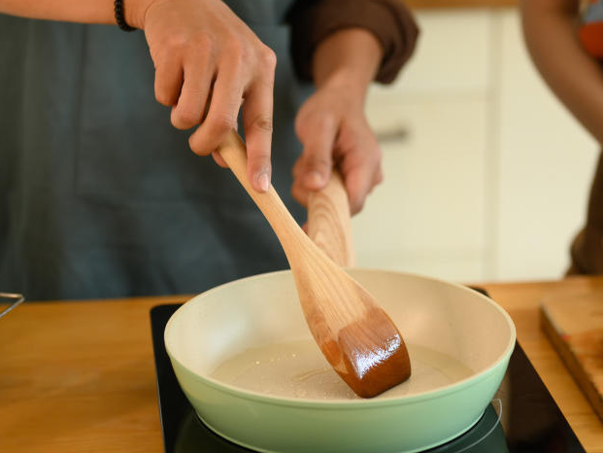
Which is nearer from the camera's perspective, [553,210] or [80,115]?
[80,115]

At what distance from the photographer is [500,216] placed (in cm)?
243

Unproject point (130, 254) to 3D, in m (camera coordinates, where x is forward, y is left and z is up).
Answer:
(1.37, 0.21, -0.03)

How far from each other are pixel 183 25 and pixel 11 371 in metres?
0.37

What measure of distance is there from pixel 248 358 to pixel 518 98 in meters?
1.50

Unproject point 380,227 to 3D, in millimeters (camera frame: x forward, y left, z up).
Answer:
(2383, -169, -3)

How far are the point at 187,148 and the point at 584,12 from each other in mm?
521

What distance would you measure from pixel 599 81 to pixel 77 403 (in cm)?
74

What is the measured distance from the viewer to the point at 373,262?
240cm

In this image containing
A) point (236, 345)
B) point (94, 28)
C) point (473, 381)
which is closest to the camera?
point (473, 381)

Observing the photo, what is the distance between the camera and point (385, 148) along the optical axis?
2.31 meters

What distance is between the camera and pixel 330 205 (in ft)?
3.45

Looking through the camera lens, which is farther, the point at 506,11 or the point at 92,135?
the point at 506,11

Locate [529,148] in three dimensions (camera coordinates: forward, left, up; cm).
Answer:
(235, -49, 17)

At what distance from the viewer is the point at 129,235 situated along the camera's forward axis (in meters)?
1.36

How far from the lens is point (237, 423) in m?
0.76

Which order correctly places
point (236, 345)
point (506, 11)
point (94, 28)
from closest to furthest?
point (236, 345), point (94, 28), point (506, 11)

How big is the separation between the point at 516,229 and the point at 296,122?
4.53 ft

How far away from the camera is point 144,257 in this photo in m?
1.37

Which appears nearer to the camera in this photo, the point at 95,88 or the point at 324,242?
the point at 324,242

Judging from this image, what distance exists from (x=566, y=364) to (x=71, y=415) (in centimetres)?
45

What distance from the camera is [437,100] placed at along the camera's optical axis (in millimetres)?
2278

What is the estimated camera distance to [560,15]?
1373 millimetres
